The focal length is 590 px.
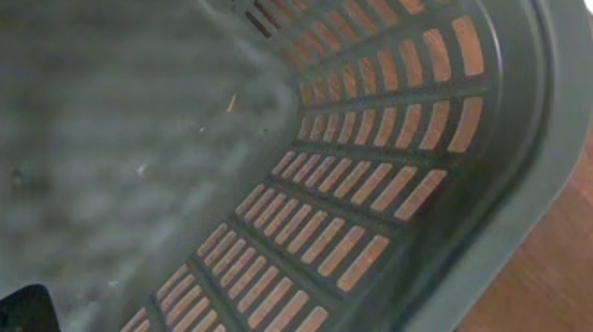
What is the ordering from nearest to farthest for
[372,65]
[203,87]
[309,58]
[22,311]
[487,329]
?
[22,311]
[372,65]
[309,58]
[203,87]
[487,329]

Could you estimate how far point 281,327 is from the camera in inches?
9.82

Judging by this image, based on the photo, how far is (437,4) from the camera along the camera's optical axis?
244mm

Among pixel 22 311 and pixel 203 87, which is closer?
pixel 22 311

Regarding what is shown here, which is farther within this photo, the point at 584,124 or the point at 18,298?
the point at 584,124

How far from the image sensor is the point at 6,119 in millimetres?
395

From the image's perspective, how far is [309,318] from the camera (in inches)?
9.29

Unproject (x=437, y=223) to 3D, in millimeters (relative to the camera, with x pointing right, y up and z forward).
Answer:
(53, -21, 217)

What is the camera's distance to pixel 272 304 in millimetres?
270

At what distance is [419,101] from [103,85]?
0.757 feet

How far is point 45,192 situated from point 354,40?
0.229 meters

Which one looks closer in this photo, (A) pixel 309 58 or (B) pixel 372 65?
(B) pixel 372 65

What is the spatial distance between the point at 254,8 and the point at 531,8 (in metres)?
0.230

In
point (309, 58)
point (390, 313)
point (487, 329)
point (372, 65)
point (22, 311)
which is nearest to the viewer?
point (22, 311)

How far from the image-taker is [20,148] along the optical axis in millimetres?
398

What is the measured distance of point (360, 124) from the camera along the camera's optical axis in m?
0.343

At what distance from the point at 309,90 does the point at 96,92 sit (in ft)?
0.480

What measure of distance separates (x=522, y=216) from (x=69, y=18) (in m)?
0.329

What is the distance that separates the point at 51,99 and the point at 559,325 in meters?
0.473

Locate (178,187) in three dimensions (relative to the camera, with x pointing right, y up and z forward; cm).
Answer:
(-8.1, -1.4, 42.4)

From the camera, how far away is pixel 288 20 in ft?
1.227

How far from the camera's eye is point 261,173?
42.8 centimetres

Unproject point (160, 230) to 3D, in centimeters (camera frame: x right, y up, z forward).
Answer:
(-9.3, -4.4, 42.1)
